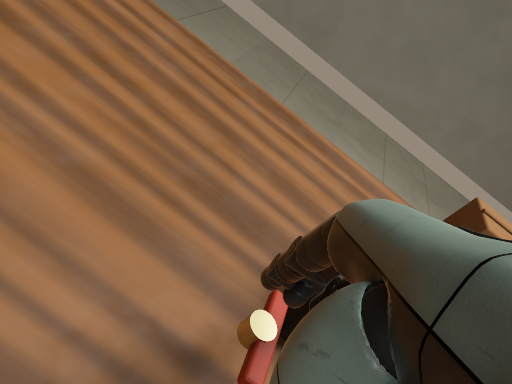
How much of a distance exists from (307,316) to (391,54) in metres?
3.95

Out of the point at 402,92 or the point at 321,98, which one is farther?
the point at 402,92

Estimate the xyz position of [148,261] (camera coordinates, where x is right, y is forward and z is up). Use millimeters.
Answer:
(-84, 288, -54)

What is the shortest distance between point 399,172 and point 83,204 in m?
2.94

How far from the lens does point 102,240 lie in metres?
0.28

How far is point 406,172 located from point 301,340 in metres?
3.17

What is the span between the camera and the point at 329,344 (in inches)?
3.32

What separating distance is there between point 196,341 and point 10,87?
0.27m

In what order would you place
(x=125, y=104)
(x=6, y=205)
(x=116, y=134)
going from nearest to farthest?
(x=6, y=205) → (x=116, y=134) → (x=125, y=104)

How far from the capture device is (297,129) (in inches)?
22.86

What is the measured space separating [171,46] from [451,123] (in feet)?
12.63

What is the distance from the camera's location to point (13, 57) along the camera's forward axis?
0.35 m

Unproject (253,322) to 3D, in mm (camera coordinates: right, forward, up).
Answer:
(-2, 227, -80)

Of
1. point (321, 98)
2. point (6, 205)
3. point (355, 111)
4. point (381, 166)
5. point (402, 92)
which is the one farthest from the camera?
point (402, 92)

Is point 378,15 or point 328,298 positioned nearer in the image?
point 328,298

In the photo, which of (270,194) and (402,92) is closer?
(270,194)

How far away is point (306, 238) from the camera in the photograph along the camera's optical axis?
0.16 metres

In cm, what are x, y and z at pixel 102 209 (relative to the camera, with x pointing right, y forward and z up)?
(-12.2, 29.5, -1.4)

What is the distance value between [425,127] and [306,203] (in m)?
3.82

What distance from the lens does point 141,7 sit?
0.56 meters

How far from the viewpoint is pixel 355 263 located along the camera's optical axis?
0.11m

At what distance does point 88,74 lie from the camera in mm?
390

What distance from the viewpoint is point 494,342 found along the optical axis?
5.5 cm
